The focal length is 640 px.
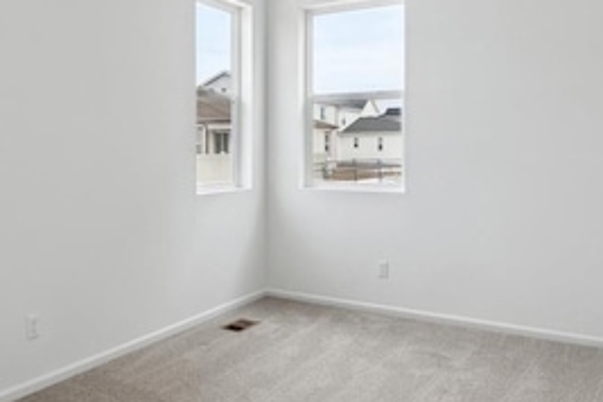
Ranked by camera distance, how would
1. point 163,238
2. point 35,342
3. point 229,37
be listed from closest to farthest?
point 35,342 → point 163,238 → point 229,37

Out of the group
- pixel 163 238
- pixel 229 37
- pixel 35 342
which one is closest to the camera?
pixel 35 342

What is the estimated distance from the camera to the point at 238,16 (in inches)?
192

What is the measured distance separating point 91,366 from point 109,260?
578mm

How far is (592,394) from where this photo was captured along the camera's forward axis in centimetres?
342

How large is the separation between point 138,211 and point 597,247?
2814 mm

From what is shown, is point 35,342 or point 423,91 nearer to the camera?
point 35,342

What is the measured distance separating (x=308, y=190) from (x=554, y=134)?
1798mm

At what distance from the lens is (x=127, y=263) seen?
3.79 m

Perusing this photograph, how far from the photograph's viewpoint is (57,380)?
3331mm

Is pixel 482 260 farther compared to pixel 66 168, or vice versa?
pixel 482 260

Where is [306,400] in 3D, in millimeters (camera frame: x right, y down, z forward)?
(8, 958, 3248)

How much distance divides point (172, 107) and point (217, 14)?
0.99 meters

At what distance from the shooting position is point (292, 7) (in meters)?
4.95

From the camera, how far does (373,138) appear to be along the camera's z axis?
4869 millimetres

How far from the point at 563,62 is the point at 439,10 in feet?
2.90

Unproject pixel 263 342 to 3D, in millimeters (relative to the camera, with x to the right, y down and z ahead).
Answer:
(-257, 865, 4108)

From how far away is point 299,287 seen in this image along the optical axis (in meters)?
5.13

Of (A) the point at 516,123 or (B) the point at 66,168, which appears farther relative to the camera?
(A) the point at 516,123

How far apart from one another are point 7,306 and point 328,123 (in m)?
2.81

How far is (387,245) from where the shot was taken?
474 cm

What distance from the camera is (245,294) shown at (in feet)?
16.3

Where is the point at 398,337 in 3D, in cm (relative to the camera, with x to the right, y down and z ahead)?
(60, 85, 427)
